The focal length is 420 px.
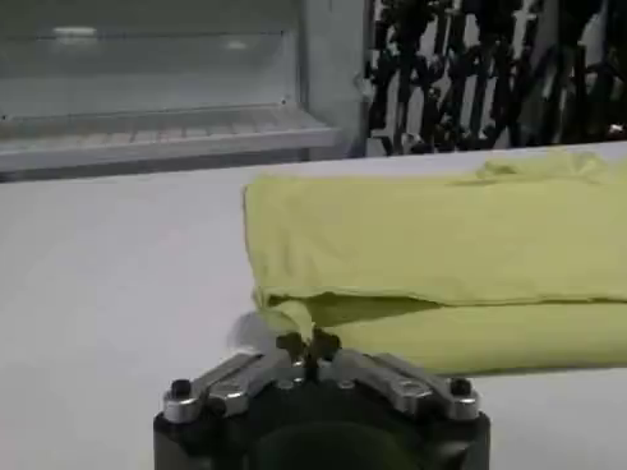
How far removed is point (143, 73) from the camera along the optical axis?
1160mm

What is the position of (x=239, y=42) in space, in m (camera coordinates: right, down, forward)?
(-0.215, -0.553, 1.204)

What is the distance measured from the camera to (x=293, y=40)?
124.0cm

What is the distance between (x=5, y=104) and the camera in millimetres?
1058

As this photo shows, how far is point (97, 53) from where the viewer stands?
1.10 metres

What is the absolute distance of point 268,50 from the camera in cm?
123.5

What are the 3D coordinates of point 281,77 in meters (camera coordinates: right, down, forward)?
(-0.098, -0.475, 1.271)

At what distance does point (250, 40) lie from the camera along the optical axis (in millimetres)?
1210

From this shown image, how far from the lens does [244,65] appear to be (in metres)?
1.23

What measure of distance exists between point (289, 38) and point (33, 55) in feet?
2.29

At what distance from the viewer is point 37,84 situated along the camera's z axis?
1.08m

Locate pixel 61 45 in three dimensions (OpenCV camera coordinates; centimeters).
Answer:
(-66.7, -50.3, 106.8)

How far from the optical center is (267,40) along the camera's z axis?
122.3cm
